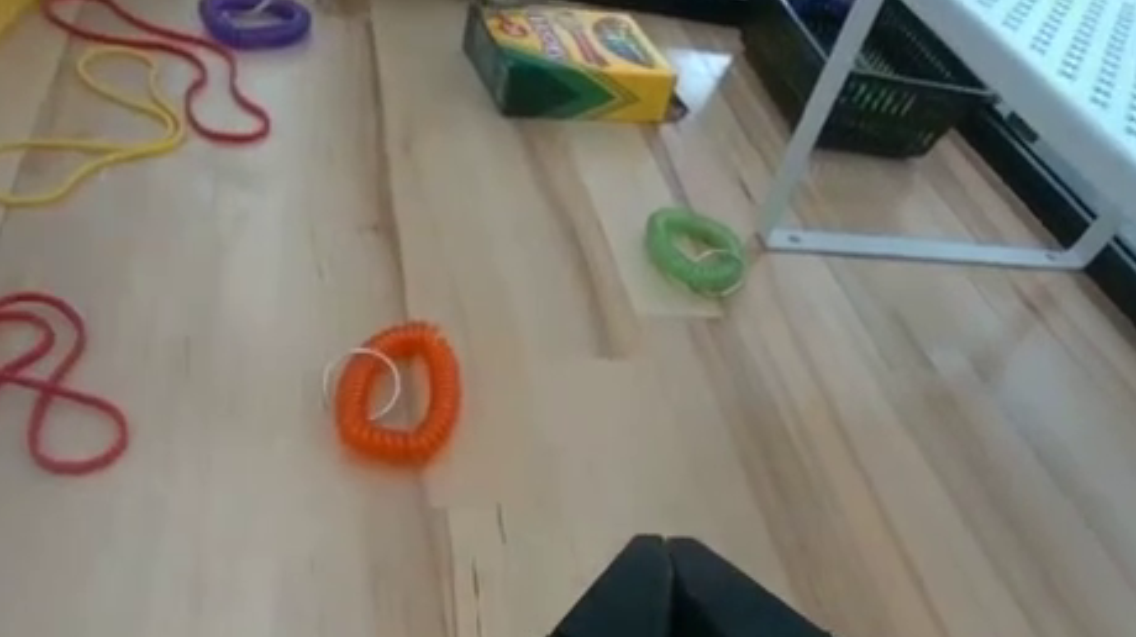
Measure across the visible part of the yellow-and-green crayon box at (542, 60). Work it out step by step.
Actual size ≈ 10.7 cm
Edges: (471, 57), (671, 67)
Size in the image = √((671 − 471)² + (67 − 57)²) = 200 px
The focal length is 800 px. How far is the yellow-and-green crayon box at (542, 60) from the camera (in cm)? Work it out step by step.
Distance from the camera = focal length × actual size ÷ size in the image = 800 × 10.7 ÷ 200 = 42.8 cm
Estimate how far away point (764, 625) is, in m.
0.077
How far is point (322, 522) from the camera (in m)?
0.236
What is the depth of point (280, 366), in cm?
26.9
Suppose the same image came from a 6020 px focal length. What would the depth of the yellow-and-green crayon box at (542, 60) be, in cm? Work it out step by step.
Distance from the camera = focal length × actual size ÷ size in the image = 6020 × 10.7 ÷ 200 = 322.1 cm
